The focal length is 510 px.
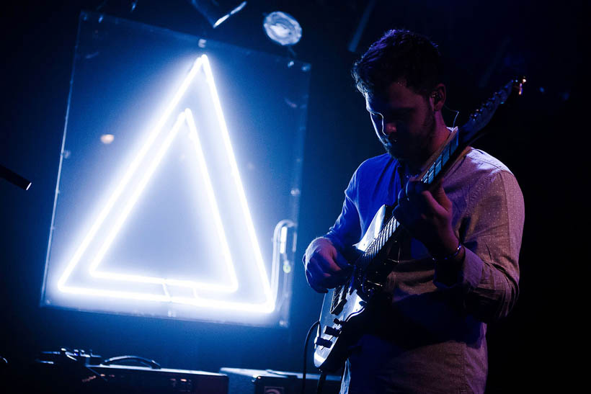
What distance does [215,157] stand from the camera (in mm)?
3707

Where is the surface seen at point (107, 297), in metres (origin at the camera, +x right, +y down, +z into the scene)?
(-1.22, 0.65, 3.31)

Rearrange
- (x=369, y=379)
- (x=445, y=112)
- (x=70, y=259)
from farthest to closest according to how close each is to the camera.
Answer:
1. (x=445, y=112)
2. (x=70, y=259)
3. (x=369, y=379)

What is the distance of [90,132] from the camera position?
3.47 metres

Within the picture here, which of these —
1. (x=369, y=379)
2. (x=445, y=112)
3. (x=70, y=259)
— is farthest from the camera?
(x=445, y=112)

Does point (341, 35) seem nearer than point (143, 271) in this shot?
No

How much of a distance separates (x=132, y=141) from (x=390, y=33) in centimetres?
205

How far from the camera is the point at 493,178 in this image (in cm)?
162

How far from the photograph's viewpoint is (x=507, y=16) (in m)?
3.43

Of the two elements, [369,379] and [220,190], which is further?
[220,190]

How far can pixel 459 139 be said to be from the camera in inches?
55.5

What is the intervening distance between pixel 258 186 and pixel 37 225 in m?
1.50

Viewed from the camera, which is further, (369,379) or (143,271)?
(143,271)

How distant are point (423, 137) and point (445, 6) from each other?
2000 millimetres

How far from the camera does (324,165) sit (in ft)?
13.1

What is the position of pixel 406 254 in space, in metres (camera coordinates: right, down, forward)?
(0.37, 0.20, 1.73)

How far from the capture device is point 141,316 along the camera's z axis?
11.0 ft

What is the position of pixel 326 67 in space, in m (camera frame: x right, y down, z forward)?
(0.24, -1.03, 4.06)

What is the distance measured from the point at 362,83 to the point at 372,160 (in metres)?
0.44

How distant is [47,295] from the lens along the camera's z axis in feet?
10.6

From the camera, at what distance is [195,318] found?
11.3ft

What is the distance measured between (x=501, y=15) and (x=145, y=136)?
2.58 meters

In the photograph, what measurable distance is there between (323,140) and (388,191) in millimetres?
2000
